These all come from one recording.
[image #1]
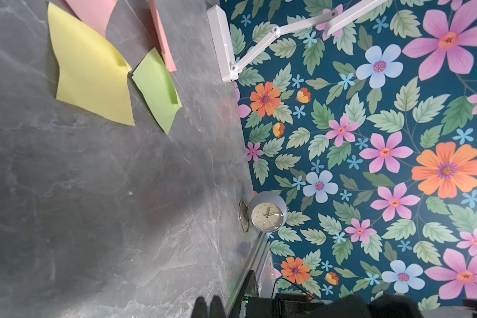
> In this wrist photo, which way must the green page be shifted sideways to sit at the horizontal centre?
Right
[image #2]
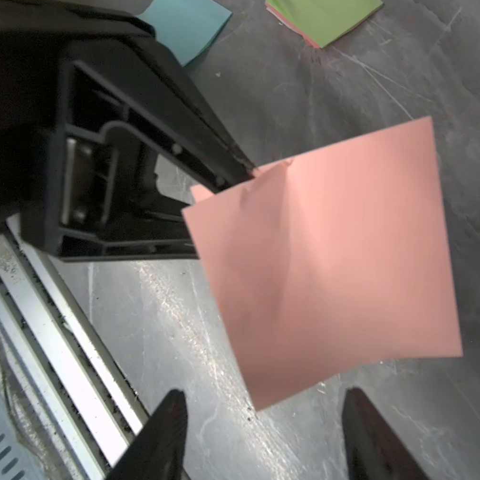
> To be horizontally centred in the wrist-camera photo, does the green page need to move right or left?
Left
